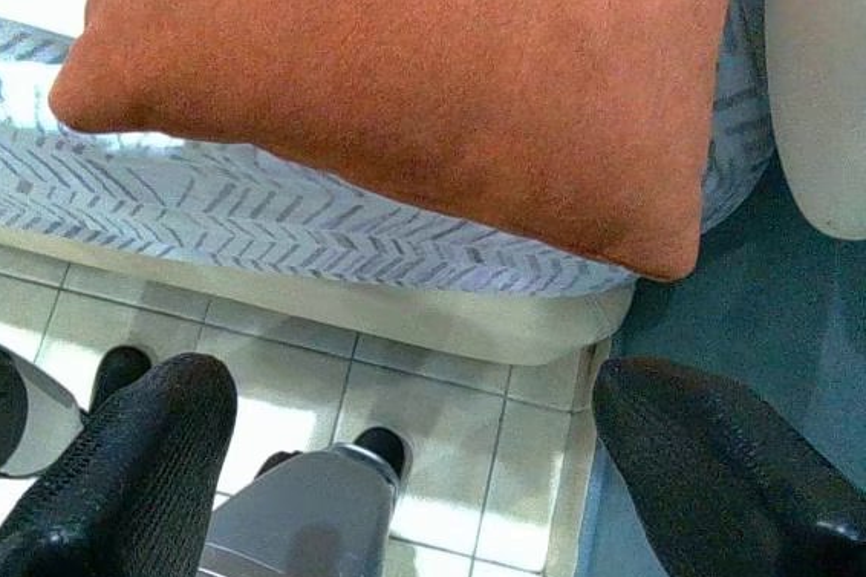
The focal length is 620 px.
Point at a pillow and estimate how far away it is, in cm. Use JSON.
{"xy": [524, 103], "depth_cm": 19.6}
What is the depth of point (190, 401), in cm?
8.0
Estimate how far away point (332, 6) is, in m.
0.188
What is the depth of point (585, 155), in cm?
20.5
